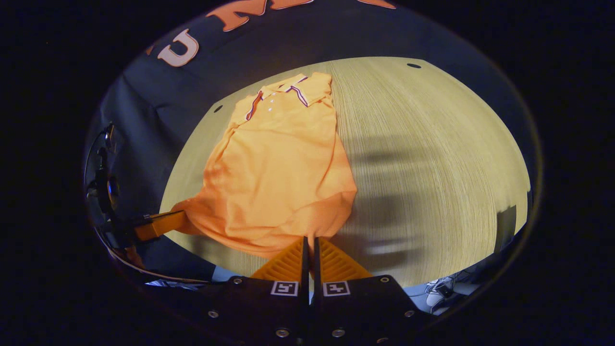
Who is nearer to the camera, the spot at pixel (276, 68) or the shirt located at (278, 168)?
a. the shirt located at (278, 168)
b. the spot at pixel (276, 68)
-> a
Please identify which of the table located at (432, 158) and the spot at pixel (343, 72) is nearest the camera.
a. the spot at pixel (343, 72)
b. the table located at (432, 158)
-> b
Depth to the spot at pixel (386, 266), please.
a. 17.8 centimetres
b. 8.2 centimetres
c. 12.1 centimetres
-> c
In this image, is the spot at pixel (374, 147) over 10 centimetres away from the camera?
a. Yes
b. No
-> a
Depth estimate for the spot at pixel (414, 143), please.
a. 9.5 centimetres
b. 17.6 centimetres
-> b
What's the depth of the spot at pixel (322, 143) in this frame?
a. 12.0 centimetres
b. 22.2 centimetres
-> b
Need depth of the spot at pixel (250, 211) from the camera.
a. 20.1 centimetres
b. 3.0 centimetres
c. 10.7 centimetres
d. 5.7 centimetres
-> a
